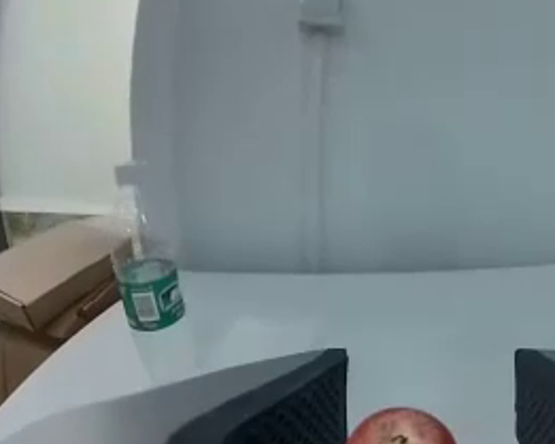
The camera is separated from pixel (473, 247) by 63.0 centimetres.
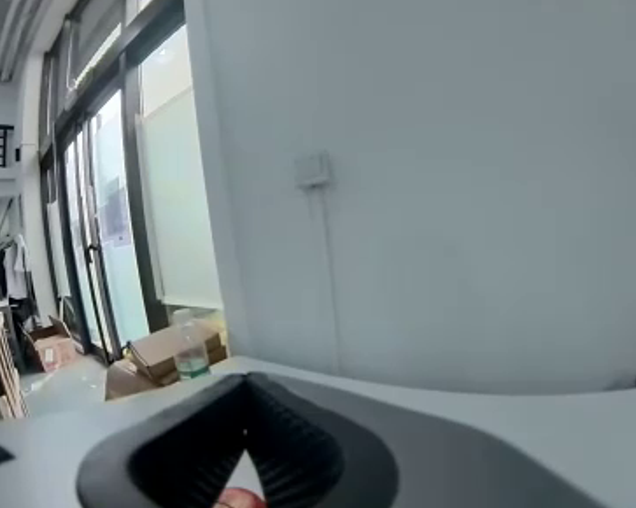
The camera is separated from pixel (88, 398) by 147.7 centimetres.
